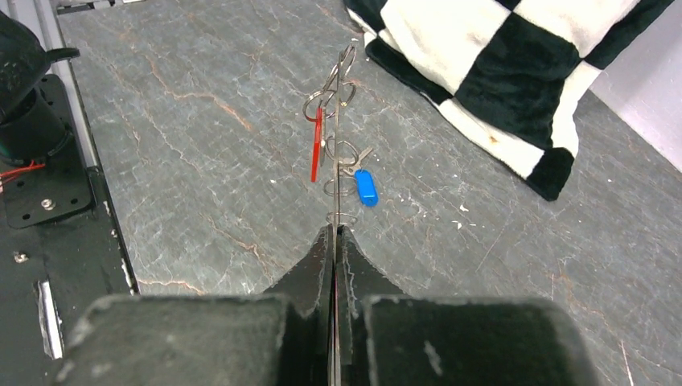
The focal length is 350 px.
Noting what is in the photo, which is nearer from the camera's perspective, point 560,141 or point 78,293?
point 78,293

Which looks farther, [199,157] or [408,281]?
[199,157]

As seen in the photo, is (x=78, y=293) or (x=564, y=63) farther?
(x=564, y=63)

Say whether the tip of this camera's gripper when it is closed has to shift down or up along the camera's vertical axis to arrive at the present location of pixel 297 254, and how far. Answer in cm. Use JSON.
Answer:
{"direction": "down", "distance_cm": 4.6}

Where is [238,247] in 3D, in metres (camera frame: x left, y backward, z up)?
(0.103, -0.354, -0.054)

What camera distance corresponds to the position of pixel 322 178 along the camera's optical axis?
0.410 meters

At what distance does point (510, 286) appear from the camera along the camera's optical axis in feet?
1.233

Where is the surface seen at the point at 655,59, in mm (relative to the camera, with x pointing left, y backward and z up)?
(-468, -510, 198)

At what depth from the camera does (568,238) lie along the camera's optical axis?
417 millimetres

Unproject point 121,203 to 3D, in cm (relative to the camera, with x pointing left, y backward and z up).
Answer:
(22.7, -35.9, -1.0)

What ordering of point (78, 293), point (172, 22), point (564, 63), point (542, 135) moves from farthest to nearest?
point (172, 22)
point (542, 135)
point (564, 63)
point (78, 293)

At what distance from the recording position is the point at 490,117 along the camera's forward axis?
0.460 meters

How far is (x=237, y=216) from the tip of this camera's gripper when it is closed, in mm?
245

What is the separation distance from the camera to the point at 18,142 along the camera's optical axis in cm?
32.8

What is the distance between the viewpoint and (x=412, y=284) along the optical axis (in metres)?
0.361

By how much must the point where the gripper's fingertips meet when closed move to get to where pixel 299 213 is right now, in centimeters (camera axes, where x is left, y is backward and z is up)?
(4.2, -23.3, -0.4)

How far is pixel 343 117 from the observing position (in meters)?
0.460

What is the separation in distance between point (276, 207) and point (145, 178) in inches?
5.73

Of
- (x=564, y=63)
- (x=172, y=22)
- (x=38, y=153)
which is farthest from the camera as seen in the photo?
(x=172, y=22)

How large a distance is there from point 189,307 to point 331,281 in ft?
0.201

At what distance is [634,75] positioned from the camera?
21.14 inches

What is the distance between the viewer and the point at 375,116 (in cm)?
47.0

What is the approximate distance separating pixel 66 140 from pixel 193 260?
0.637ft

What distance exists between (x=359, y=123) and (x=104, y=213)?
30.7 centimetres

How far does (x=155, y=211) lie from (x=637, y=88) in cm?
70.5

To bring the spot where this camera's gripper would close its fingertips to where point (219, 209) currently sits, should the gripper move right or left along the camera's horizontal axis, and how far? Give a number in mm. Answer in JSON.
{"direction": "left", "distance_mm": 126}

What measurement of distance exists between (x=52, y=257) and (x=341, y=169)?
0.299 metres
